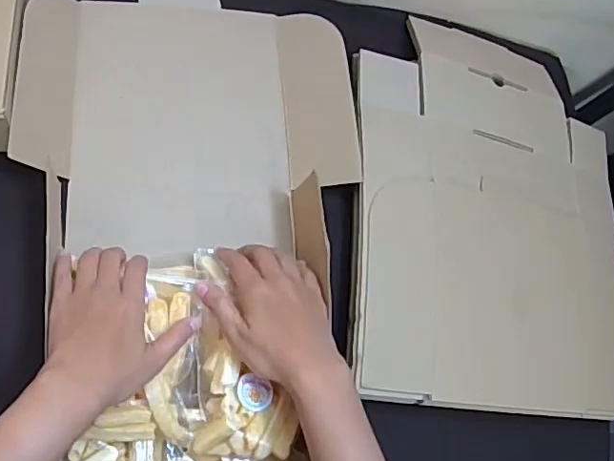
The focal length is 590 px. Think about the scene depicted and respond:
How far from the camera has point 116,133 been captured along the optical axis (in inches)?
20.66

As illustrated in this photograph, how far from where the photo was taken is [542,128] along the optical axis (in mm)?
655

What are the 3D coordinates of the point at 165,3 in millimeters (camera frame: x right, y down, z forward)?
(-134, -240, 571)

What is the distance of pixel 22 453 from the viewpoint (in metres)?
0.29

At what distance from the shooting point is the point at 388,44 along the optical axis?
0.62 meters

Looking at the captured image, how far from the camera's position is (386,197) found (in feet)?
1.80

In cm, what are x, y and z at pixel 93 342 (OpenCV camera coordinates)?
(-13.6, 7.2, 35.4)

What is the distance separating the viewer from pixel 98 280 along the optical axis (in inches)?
15.71

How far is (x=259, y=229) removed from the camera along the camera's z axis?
536 millimetres

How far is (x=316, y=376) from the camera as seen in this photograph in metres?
0.39

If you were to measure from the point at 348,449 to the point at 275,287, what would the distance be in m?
0.13

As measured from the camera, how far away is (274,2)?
0.61m

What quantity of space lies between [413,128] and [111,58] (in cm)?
30.5

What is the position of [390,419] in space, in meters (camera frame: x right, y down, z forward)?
(0.080, 0.164, 0.508)
